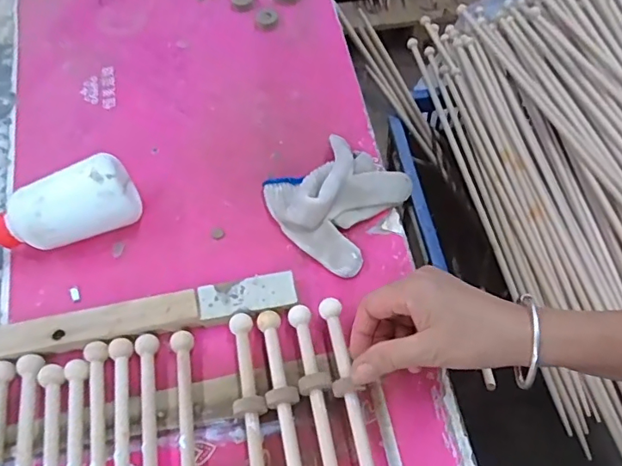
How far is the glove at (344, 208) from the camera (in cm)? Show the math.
Opposite edges: (262, 193), (363, 259)
Physical span ≈ 10.8 cm
Apparent span = √((363 − 262)² + (259 − 193)²) = 121 px
Focal length ≈ 530 px
Depth = focal length × physical span / apparent span = 530 × 10.8 / 121 = 47.3 cm
